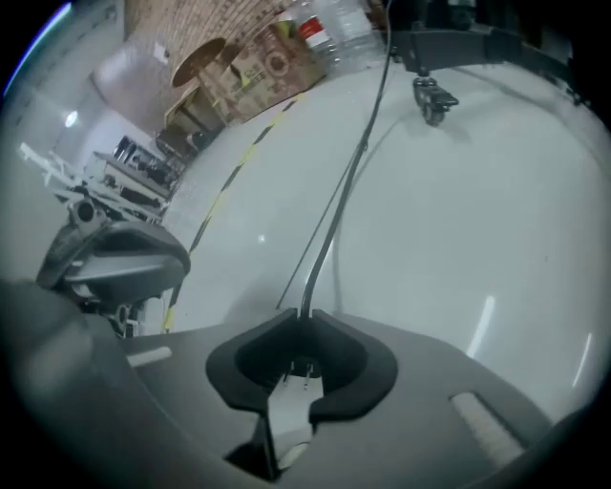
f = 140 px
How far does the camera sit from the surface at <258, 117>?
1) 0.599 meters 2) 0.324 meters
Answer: 1
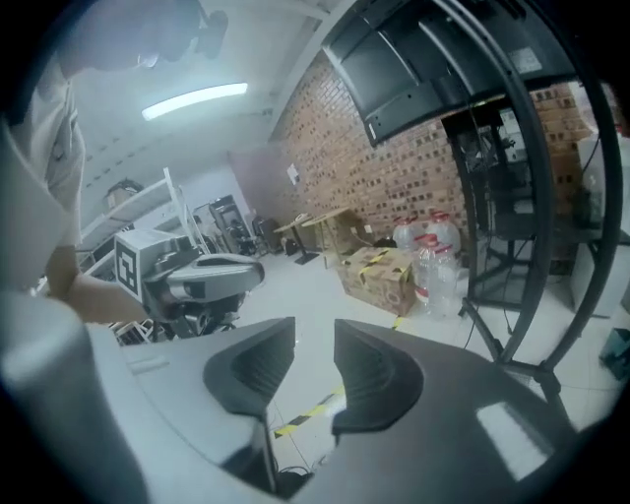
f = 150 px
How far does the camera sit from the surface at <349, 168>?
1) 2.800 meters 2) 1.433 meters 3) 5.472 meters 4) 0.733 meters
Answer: 2
